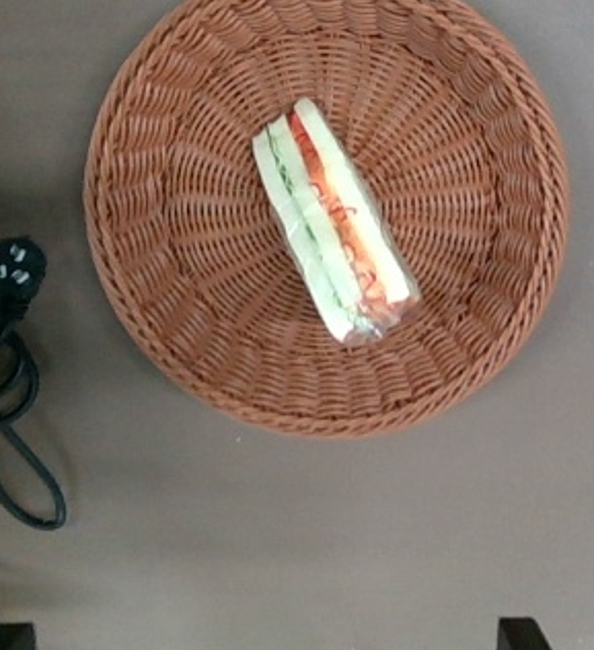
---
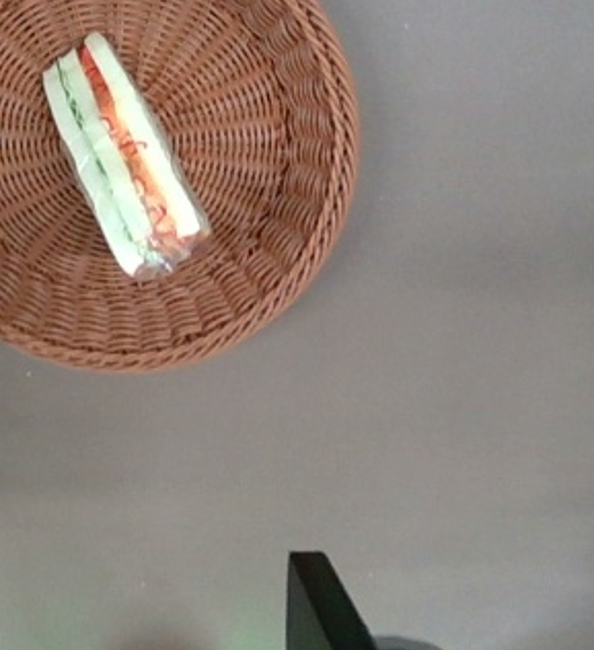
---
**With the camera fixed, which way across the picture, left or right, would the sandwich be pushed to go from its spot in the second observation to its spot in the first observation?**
right

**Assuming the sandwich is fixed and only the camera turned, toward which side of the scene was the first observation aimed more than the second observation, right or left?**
left

